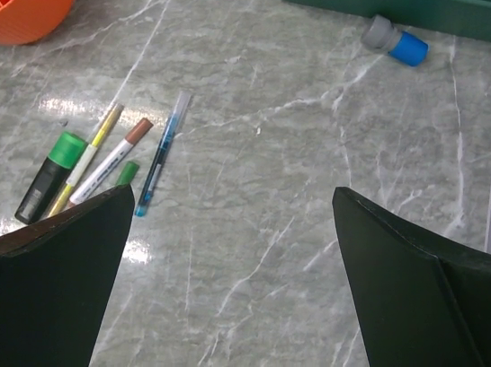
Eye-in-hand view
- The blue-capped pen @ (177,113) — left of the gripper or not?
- Yes.
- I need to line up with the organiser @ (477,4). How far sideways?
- 21.0 cm right.
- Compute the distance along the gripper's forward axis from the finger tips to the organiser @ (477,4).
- 21.7 cm.
